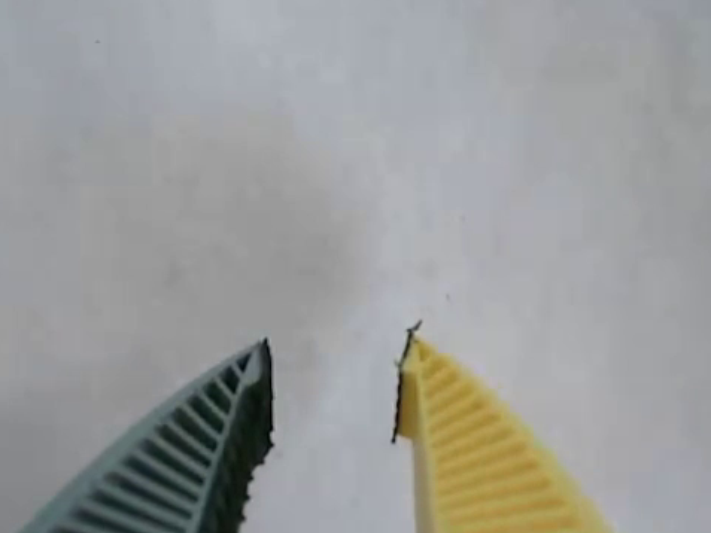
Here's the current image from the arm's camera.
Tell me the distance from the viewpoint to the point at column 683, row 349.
~14.9 cm

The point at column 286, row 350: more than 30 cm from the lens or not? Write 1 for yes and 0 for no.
0

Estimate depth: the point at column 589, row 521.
~9.2 cm

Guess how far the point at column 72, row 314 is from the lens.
~15.2 cm

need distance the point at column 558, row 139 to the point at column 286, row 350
~7.6 cm

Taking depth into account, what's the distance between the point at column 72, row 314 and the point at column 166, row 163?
~4.1 cm

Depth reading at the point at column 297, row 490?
~15.1 cm

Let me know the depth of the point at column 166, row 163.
~15.2 cm

